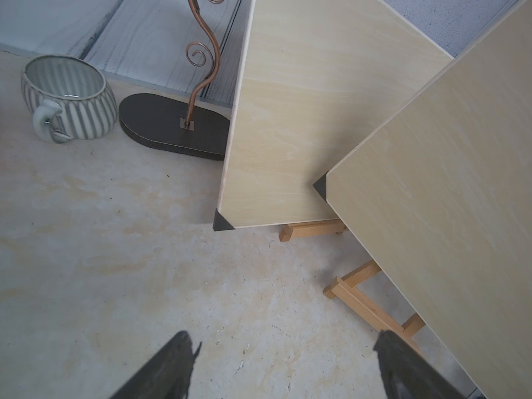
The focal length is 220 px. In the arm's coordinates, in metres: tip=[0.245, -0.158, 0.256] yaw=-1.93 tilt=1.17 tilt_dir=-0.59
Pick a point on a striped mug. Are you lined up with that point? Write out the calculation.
Striped mug: pixel (60, 76)
Where the gripper would land if lowered vertically: (186, 370)
Error right in the picture ≈ -0.254 m
Error up in the picture ≈ 0.313 m
Picture right, in the arm's axes = (cos(yaw), sin(yaw)) = (cos(-1.93), sin(-1.93)) = (-0.352, -0.936)
Picture up, in the arm's axes = (-sin(yaw), cos(yaw)) = (0.936, -0.352)
Move = error right × picture right + error up × picture up = -0.254 × (-0.352, -0.936) + 0.313 × (0.936, -0.352) = (0.382, 0.128) m
New position = tip + move = (0.245, -0.158) + (0.382, 0.128) = (0.627, -0.030) m
Length of the move = √(0.382² + 0.128²) = 0.403 m
Lined up (within 0.02 m)? 0.403 ≥ 0.02, so no
